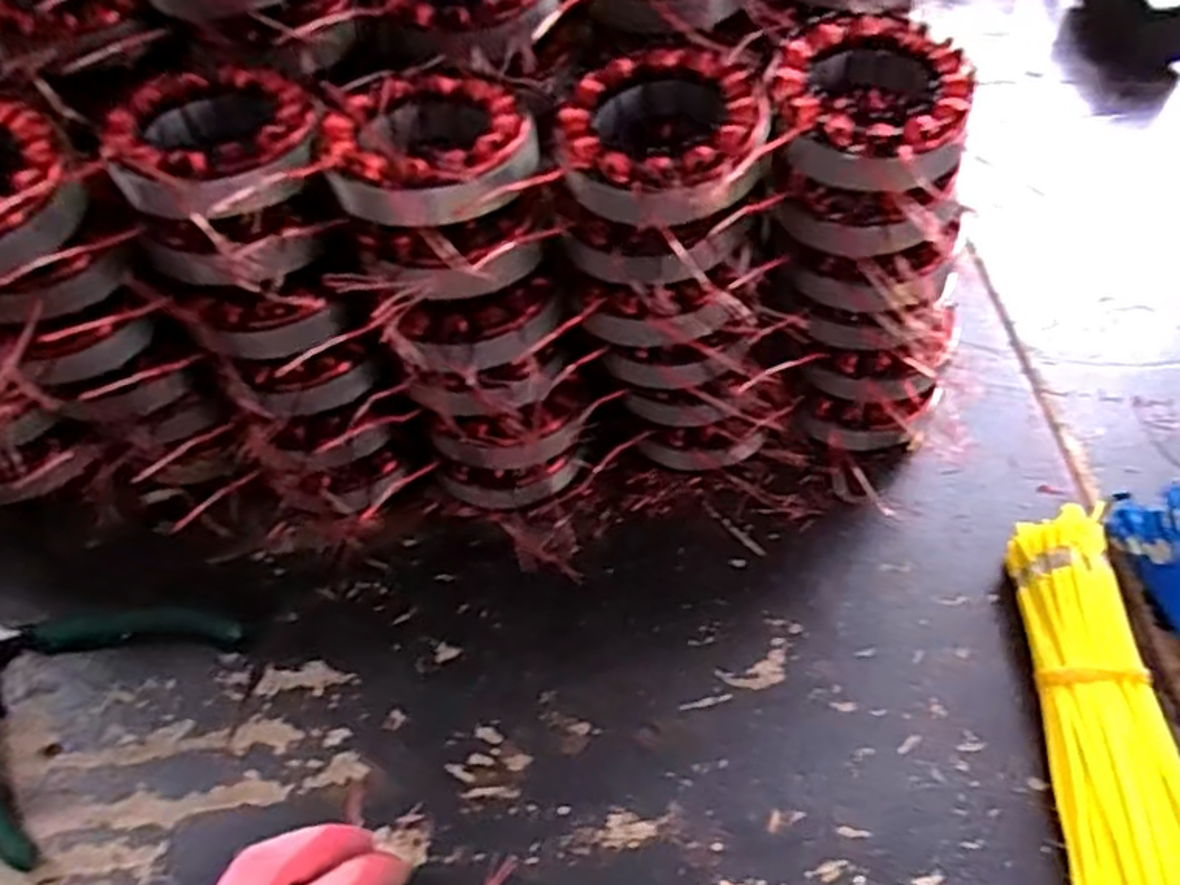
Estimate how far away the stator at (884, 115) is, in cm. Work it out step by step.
Edge pixels: (767, 89), (975, 89)
Actual size ~ 8.9 cm
Apparent size = 975 - 767 = 208 px
Focal length ~ 870 px
Depth = focal length * actual size / apparent size = 870 * 8.9 / 208 = 37.2 cm
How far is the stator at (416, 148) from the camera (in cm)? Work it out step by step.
Edge pixels: (319, 148), (540, 148)
Actual size ~ 9.3 cm
Apparent size = 540 - 319 = 221 px
Depth = focal length * actual size / apparent size = 870 * 9.3 / 221 = 36.6 cm
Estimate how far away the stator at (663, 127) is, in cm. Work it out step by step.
Edge pixels: (554, 137), (768, 137)
Actual size ~ 9.0 cm
Apparent size = 768 - 554 = 214 px
Depth = focal length * actual size / apparent size = 870 * 9.0 / 214 = 36.6 cm
